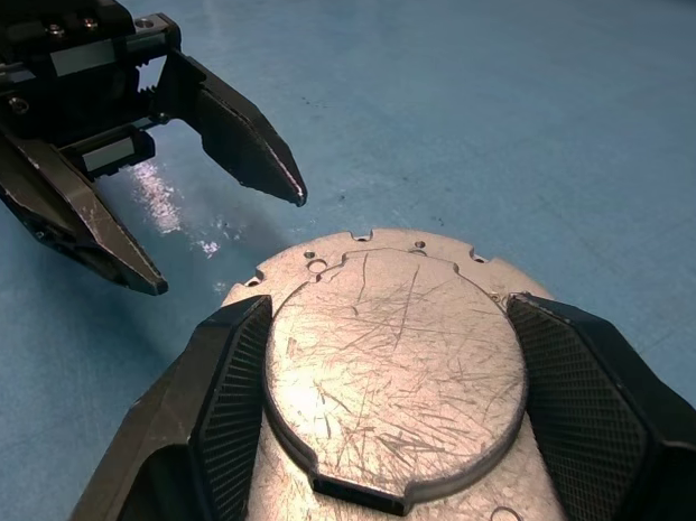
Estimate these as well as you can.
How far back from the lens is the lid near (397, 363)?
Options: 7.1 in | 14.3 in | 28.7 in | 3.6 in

3.6 in

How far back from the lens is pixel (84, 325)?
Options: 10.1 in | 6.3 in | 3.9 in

6.3 in

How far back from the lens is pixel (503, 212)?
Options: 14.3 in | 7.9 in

7.9 in

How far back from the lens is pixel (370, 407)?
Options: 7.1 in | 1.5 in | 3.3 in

3.3 in

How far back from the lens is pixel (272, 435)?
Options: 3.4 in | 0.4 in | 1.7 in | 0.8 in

3.4 in

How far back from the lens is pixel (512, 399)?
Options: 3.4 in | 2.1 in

3.4 in

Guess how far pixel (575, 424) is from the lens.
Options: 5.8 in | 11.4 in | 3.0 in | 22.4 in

3.0 in

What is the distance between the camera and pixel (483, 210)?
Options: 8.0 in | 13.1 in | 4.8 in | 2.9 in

8.0 in

